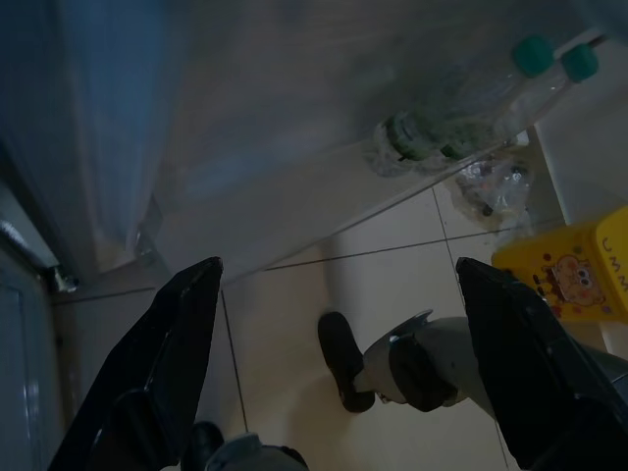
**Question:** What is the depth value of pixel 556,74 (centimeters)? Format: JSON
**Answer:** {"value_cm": 29.4}

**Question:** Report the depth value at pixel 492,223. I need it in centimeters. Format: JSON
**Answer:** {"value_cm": 100.4}

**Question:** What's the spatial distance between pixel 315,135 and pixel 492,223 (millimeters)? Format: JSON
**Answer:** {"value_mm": 756}

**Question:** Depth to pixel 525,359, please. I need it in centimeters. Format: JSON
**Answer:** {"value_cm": 7.7}

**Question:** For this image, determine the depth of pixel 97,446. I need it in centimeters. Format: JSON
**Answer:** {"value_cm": 6.2}

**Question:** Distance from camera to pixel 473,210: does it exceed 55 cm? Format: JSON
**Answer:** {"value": true}

